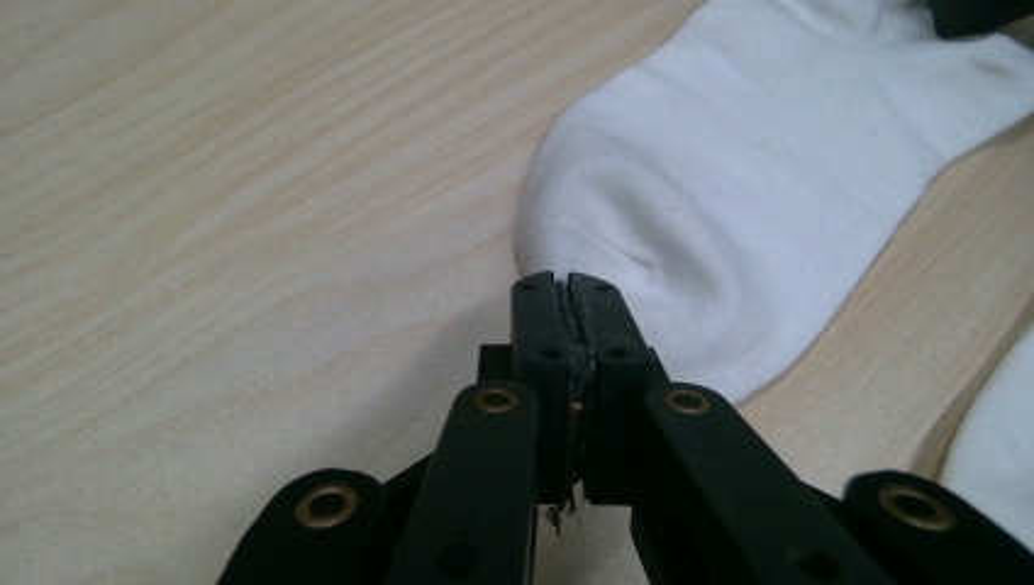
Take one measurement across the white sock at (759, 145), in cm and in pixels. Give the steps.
Real size ≈ 8.2 cm
Opposite edges: (657, 49), (875, 255)
Size in pixels = √((875 − 657)² + (255 − 49)²) = 300 px
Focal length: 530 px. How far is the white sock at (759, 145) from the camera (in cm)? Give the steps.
Distance from the camera = focal length × real size / size in pixels = 530 × 8.2 / 300 = 14.5 cm
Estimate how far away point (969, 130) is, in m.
0.155
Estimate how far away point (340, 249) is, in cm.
12.0
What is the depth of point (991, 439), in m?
0.110
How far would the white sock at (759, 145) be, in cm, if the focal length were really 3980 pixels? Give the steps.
Distance from the camera = focal length × real size / size in pixels = 3980 × 8.2 / 300 = 108.8 cm
